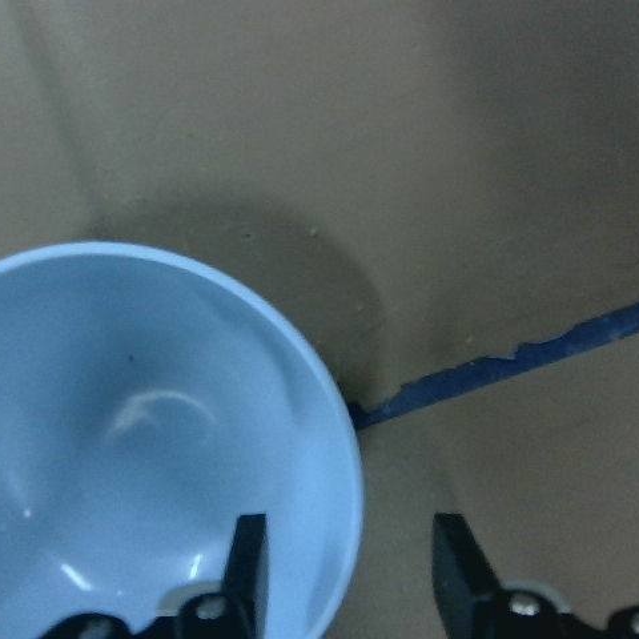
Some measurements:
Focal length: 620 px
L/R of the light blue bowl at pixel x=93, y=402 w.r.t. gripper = Left.
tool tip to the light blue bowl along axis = 4.8 centimetres.
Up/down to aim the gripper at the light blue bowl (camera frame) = Up.
